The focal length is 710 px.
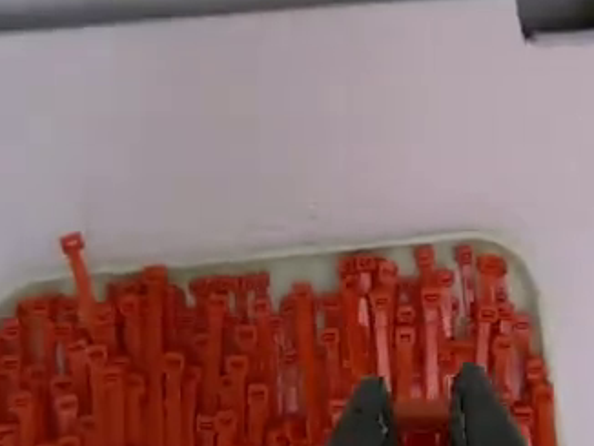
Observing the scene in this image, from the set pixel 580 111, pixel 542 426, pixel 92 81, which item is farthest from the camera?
pixel 92 81

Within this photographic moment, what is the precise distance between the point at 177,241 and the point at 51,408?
9.2 centimetres

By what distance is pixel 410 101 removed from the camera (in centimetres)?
36.6

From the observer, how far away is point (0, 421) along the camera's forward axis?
35.7 cm

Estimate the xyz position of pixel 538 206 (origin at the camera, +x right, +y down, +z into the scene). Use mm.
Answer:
(124, -8, 353)

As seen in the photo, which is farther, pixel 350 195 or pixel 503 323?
pixel 350 195

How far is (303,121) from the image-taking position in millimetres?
371

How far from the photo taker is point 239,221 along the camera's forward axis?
0.367 metres

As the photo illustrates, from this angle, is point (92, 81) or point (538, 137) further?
point (92, 81)

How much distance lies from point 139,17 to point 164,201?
4.43 inches

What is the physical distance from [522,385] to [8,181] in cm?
27.1

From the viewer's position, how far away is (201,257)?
36.3 centimetres

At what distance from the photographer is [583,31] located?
38.1 cm

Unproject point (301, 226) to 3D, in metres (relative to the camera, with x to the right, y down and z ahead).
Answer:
(0.003, 0.001, 0.363)

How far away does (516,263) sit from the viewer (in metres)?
0.343

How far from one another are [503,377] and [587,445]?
0.056 m

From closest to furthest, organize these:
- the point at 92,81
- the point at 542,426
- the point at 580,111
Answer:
the point at 542,426 → the point at 580,111 → the point at 92,81

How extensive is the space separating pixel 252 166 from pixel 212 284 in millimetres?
62

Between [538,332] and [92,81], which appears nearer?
[538,332]

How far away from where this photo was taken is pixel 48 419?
0.355 m

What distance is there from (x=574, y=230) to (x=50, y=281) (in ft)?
0.844

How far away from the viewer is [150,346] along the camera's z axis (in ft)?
1.143

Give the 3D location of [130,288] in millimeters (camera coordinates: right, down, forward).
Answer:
(-77, 30, 357)
